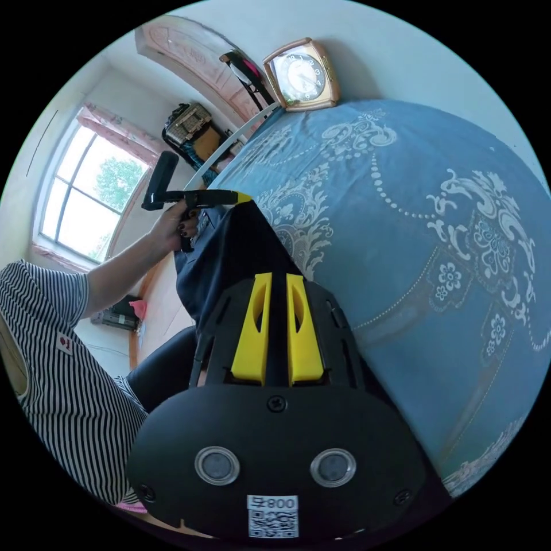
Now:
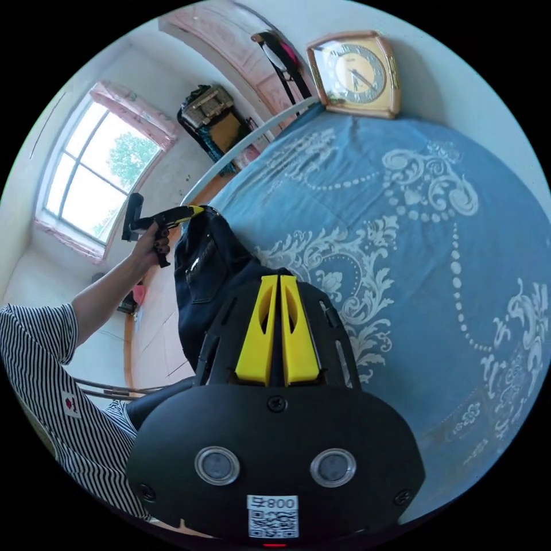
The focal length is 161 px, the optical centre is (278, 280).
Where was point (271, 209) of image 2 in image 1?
[246, 186]
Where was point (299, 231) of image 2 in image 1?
[264, 191]
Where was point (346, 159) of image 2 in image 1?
[297, 142]
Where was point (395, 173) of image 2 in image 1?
[329, 140]
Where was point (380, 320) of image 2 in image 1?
[321, 219]
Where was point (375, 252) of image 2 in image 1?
[313, 185]
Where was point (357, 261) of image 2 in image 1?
[301, 193]
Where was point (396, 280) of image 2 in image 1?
[329, 194]
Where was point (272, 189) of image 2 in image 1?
[246, 174]
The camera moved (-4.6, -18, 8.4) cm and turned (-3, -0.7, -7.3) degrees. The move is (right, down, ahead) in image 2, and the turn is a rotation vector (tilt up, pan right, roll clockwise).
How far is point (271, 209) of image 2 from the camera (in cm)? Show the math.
Same point in image 1: (246, 186)
Lens distortion: too large to triangulate
Depth ≈ 40.8 cm
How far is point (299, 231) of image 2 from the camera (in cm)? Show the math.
Same point in image 1: (264, 191)
Lens distortion: too large to triangulate
Depth ≈ 33.5 cm
